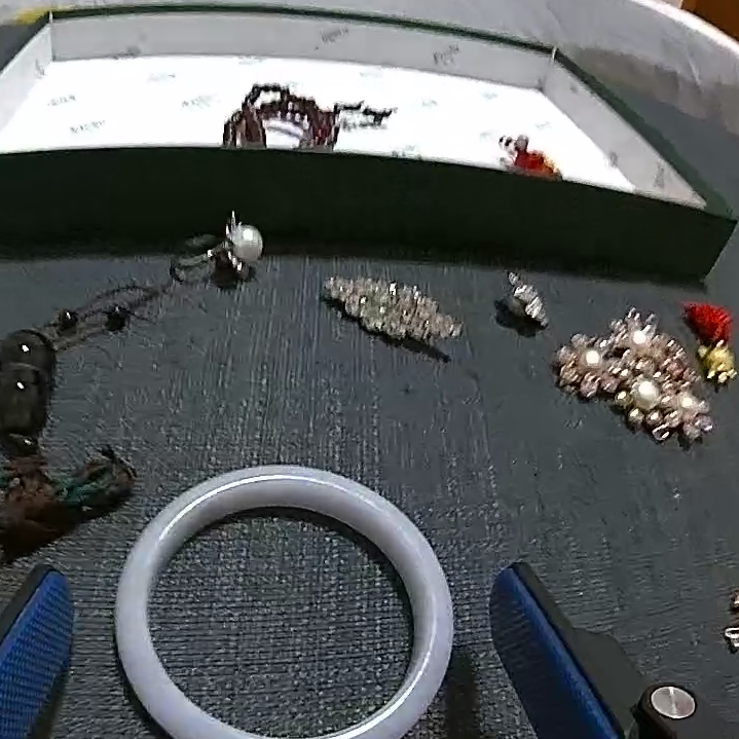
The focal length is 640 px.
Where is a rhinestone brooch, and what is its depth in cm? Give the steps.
Location: (388, 309)
Edges: (322, 296), (460, 325)
Apparent size = √((460 - 322)² + (325 - 296)²) = 141 px
Real size ≈ 4.5 cm
Distance = focal length · real size / apparent size = 640 · 4.5 / 141 = 20.4 cm
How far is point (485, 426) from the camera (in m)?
0.169
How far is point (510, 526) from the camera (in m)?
0.149
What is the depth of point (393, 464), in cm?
15.8
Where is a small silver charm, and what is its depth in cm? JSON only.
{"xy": [525, 304], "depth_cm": 19.5}
